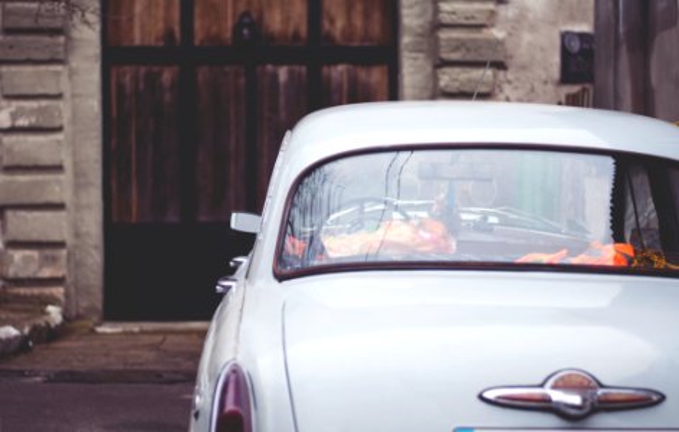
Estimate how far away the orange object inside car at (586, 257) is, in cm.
631.1
